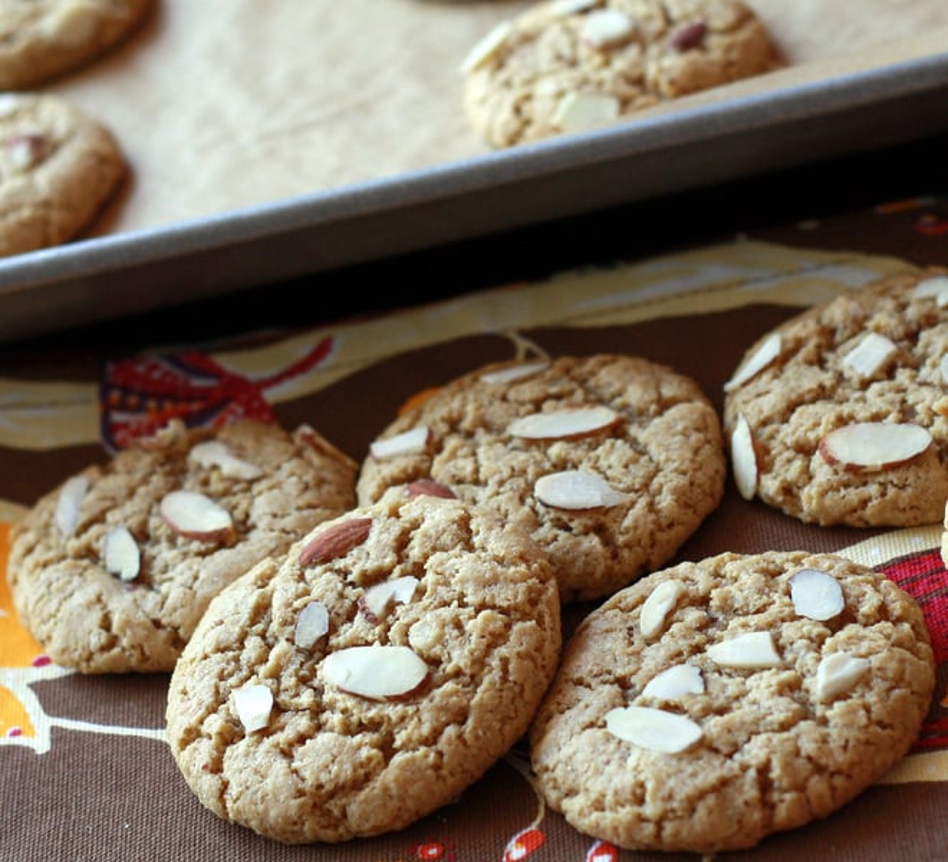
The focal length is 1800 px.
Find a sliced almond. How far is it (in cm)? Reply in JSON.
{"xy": [874, 444], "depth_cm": 31.9}
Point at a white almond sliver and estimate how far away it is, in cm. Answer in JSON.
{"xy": [563, 423], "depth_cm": 34.0}
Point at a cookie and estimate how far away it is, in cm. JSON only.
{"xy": [731, 701], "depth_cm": 28.8}
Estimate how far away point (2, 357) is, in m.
0.404
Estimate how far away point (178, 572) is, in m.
0.336
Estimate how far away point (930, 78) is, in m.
0.332
